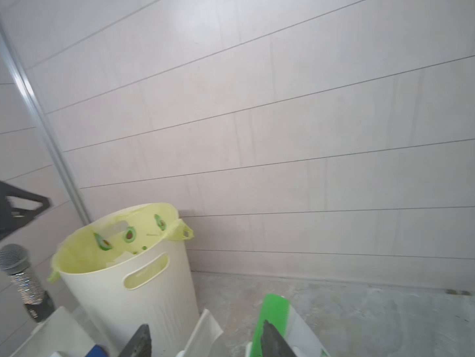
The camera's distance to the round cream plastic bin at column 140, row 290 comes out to thirty-nine centimetres.
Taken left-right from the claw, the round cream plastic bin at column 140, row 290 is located twelve centimetres to the left.
